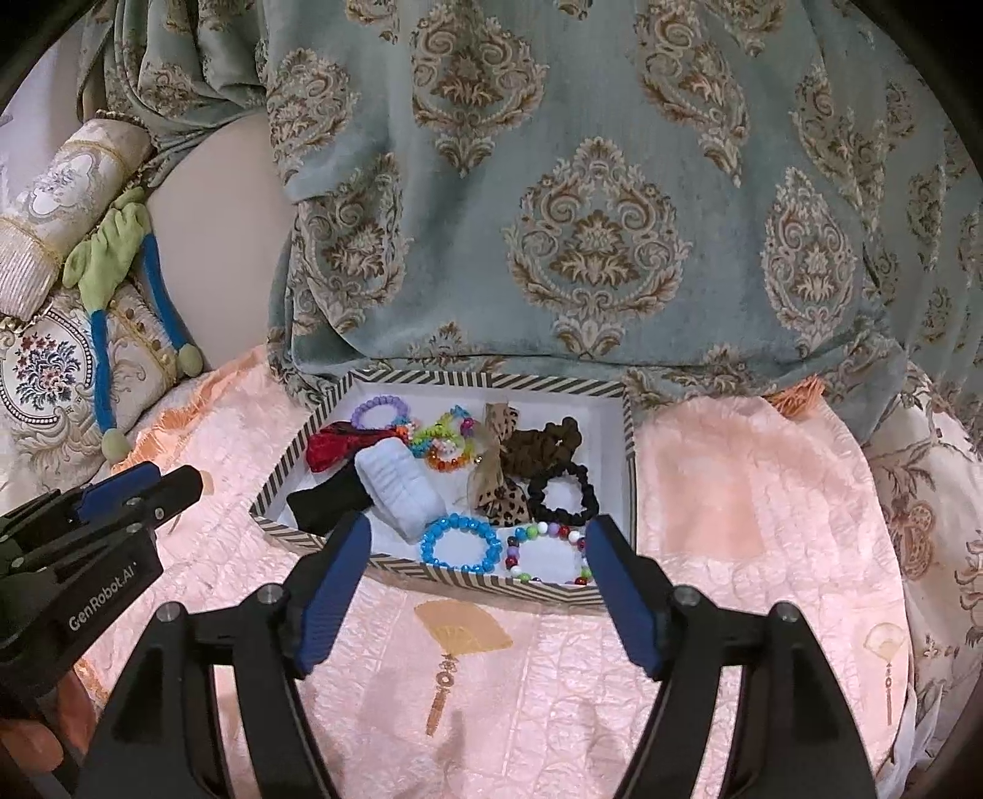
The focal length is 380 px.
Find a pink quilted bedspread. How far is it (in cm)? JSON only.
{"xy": [759, 509], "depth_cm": 26.8}
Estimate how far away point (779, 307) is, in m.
0.33
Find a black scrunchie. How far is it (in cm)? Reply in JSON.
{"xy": [537, 487], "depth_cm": 31.9}
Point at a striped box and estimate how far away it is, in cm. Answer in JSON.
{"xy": [585, 597], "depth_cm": 22.8}
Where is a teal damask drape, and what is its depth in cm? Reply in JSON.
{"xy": [670, 198], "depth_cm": 32.2}
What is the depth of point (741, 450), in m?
0.32
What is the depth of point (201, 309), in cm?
62.9
